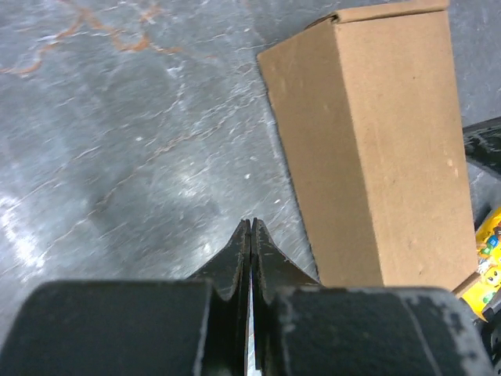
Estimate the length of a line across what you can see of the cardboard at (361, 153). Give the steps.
Physical span ~ 11.0 cm
Opposite edges: (287, 162), (462, 141)
Span in the image = sqrt((462 - 287)**2 + (162 - 141)**2) = 176 px
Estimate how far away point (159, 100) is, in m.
0.154
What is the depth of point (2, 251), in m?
0.129
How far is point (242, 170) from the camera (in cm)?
17.9
